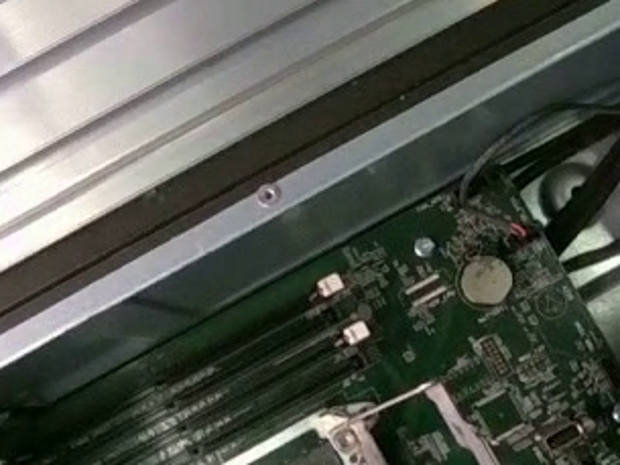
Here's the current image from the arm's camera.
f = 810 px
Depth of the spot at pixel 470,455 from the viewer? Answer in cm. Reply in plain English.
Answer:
The spot at pixel 470,455 sits 30.7 centimetres from the camera.
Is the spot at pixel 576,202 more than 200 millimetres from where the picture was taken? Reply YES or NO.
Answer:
YES
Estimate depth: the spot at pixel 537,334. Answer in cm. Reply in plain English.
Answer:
Measured from the camera, the spot at pixel 537,334 is 31.2 centimetres away.
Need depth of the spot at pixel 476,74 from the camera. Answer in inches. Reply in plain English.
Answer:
The depth of the spot at pixel 476,74 is 7.0 inches.
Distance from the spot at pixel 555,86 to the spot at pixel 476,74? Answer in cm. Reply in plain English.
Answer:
Taking depth into account, the spot at pixel 476,74 and the spot at pixel 555,86 are 9.2 centimetres apart.
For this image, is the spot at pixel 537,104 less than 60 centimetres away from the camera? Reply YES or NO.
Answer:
YES
